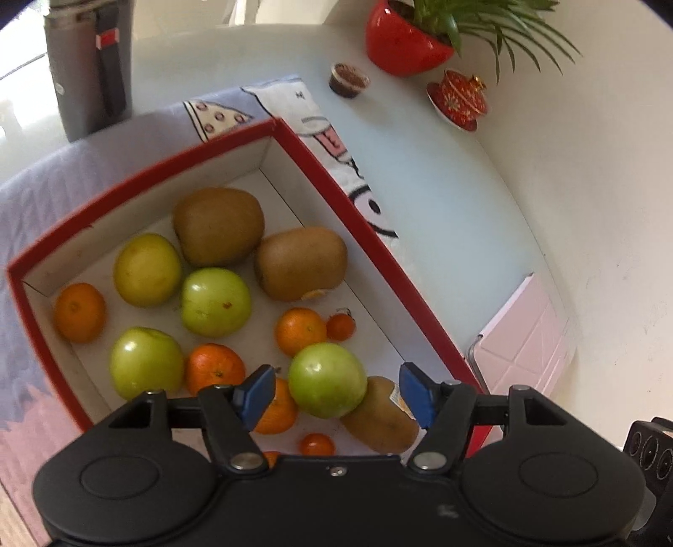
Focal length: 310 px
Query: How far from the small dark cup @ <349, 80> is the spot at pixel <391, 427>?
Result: roughly 41.4 centimeters
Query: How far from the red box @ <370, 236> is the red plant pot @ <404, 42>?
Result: roughly 39.8 centimeters
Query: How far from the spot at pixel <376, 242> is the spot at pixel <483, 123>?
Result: roughly 46.9 centimeters
